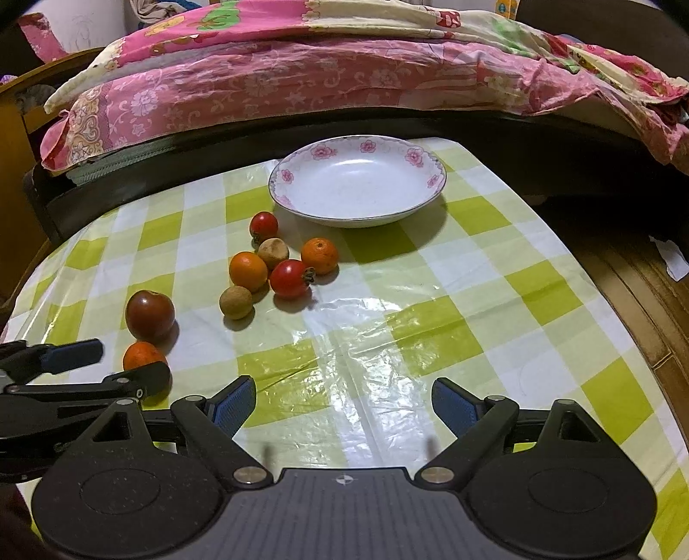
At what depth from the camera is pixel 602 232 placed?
0.753 metres

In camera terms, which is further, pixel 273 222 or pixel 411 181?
pixel 411 181

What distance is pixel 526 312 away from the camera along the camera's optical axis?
0.226 metres

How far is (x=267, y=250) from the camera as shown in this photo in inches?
10.26

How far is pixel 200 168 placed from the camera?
0.379 metres

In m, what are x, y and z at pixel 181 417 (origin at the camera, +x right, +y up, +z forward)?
(-0.044, -0.031, 0.074)

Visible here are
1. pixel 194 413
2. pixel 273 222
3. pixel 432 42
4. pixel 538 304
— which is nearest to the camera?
pixel 194 413

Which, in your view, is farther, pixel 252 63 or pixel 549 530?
pixel 252 63

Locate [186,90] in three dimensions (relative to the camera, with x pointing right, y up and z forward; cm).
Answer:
(-21.0, 27.9, 31.0)

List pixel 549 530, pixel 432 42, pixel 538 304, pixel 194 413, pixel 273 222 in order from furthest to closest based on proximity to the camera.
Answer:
pixel 432 42 > pixel 273 222 > pixel 538 304 > pixel 194 413 > pixel 549 530

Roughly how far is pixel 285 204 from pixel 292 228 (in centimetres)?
3.0

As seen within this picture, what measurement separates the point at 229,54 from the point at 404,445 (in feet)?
1.582

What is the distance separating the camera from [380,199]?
32.2 cm

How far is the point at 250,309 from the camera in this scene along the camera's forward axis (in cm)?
23.8

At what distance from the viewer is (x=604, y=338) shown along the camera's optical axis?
20.0 cm

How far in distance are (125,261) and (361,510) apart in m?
0.363

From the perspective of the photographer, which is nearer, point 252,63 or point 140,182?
point 252,63

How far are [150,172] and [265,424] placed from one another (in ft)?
1.263

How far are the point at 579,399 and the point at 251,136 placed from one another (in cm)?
45.2

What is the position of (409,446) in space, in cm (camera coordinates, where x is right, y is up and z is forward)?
(3.7, -8.4, 17.4)

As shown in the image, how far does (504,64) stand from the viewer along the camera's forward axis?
1.159ft

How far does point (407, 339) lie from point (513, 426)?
0.145 metres

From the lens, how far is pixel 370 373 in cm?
20.8
